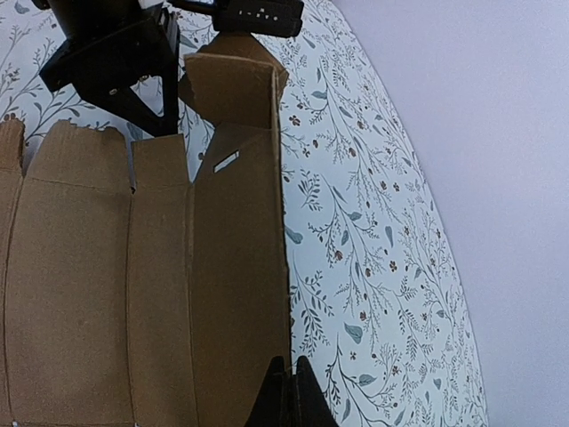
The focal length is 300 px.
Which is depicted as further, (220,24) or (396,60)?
(396,60)

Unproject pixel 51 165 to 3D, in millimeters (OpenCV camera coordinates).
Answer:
(-169, -34, 171)

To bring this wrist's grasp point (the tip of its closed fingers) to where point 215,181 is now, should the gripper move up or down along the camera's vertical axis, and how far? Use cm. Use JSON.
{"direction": "up", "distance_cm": 7.2}

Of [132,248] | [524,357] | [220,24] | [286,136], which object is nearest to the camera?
[220,24]

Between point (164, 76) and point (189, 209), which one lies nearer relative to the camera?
point (164, 76)

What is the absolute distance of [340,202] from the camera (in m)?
0.372

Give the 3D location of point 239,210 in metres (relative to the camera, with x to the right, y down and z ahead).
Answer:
(-0.025, -0.001, 0.163)

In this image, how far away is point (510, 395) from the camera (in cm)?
44.7

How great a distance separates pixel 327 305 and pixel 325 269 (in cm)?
3.9

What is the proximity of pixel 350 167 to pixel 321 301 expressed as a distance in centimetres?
19.5

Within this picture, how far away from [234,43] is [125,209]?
0.456 ft

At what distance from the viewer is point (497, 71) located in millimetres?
424

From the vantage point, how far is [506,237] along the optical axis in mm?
461

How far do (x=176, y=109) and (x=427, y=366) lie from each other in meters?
0.459

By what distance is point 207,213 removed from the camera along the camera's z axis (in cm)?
19.1

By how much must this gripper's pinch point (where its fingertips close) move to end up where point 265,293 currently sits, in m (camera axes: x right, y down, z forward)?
(-0.010, -0.017, 0.038)

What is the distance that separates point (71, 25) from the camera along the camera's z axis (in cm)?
10.7

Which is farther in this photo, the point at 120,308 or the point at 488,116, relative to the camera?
the point at 488,116

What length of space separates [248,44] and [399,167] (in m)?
0.420

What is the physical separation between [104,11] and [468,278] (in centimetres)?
66.3

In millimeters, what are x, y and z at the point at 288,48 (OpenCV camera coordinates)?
(4, -254, 426)

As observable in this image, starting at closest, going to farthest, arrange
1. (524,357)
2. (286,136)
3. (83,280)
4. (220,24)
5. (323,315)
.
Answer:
(220,24) < (83,280) < (323,315) < (286,136) < (524,357)

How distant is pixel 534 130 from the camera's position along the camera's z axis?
0.395 metres

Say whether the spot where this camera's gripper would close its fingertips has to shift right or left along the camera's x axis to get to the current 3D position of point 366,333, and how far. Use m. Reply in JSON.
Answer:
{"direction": "right", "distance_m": 0.093}

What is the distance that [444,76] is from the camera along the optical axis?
0.504m

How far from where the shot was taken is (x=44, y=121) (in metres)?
0.185

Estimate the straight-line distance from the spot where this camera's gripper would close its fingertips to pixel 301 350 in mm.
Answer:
192
